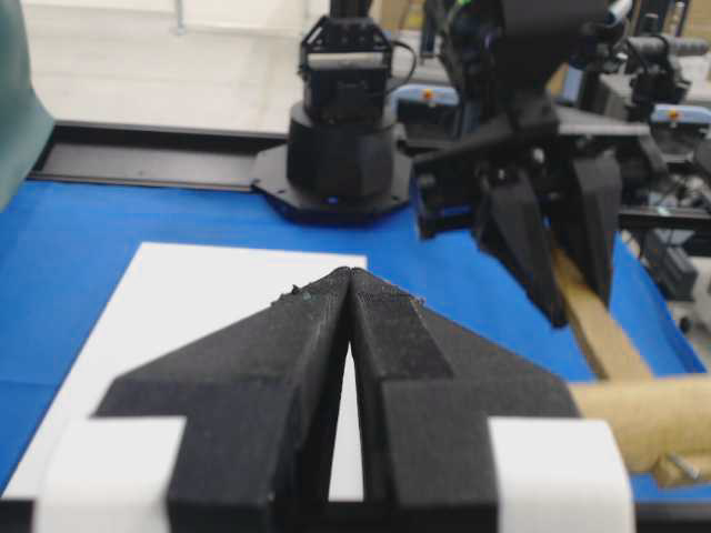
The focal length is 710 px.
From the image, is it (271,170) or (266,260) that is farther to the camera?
(271,170)

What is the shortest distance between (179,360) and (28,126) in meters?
0.852

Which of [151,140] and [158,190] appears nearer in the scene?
[158,190]

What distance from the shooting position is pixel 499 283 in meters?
0.155

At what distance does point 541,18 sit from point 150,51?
11.804 ft

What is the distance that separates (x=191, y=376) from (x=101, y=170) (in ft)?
2.713

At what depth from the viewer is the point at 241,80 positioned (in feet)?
11.109

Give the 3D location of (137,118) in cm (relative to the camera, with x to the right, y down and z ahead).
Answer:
(-84.7, -59.5, 289.3)

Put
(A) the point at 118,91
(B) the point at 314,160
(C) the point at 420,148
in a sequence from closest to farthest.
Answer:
(B) the point at 314,160 → (C) the point at 420,148 → (A) the point at 118,91

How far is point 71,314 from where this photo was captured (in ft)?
1.927

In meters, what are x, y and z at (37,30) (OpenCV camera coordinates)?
(-1.684, -1.279, 3.860)

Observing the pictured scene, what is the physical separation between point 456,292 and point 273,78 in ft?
9.779

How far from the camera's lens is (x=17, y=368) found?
99 mm

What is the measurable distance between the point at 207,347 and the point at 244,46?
399.8 cm

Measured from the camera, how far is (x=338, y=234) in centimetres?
73.7

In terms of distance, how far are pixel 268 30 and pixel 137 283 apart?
11.418 ft

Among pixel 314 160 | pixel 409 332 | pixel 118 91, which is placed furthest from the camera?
pixel 118 91

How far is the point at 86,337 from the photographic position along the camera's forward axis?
0.113 metres

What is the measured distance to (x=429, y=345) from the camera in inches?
3.20

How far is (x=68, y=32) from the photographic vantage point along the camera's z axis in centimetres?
387.3

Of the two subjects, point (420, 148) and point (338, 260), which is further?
point (420, 148)

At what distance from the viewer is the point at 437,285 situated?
2.181 feet

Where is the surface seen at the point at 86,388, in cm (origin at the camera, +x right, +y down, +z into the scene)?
(-3.8, 1.8, 10.4)
